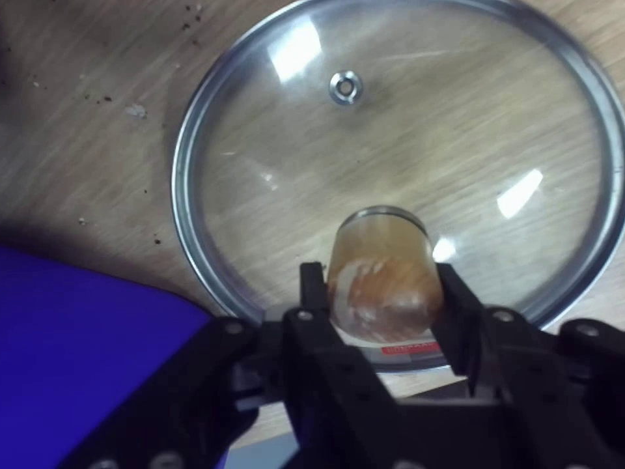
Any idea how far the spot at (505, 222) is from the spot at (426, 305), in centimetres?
6.5 cm
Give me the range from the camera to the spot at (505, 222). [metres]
0.189 m
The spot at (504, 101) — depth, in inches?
6.5 in
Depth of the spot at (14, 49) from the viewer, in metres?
0.186 m
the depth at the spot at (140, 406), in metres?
0.090 m
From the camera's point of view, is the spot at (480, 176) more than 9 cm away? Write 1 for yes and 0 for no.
1
